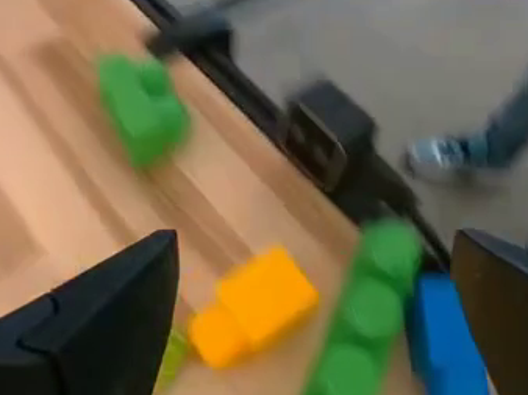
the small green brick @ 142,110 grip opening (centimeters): 4.2
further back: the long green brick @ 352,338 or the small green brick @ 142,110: small green brick
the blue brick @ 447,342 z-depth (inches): 8.7
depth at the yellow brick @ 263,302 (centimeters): 22.7
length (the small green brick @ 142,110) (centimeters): 6.6
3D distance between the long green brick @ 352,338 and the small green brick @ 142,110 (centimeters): 16.2
